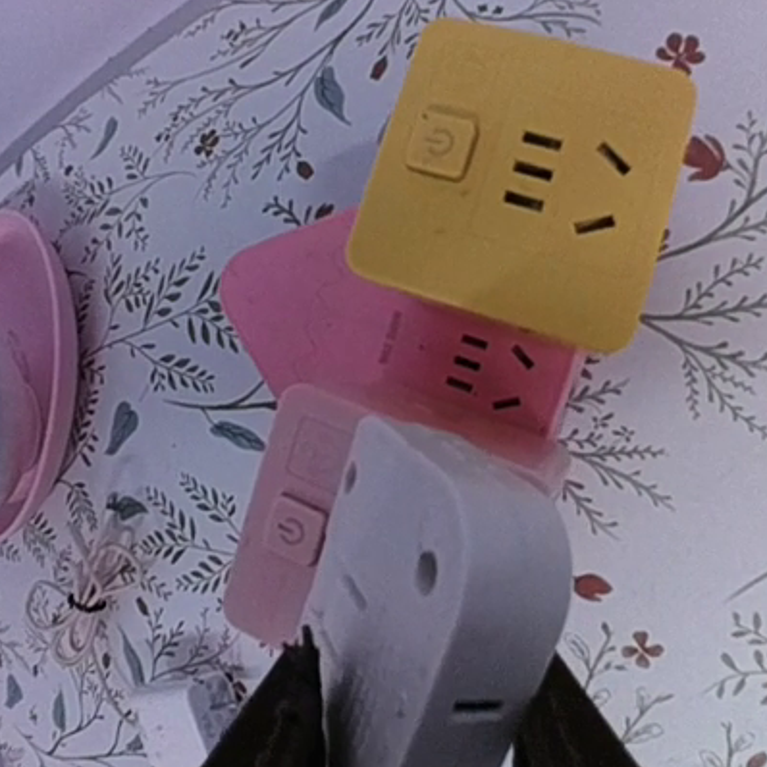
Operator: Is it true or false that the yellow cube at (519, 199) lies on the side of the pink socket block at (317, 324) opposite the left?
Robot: true
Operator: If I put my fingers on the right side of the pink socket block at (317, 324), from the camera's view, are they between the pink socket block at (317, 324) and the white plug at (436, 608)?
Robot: yes
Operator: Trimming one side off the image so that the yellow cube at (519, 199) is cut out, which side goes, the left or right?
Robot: right
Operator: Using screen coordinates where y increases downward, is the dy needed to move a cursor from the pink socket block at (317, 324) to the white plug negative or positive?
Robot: positive
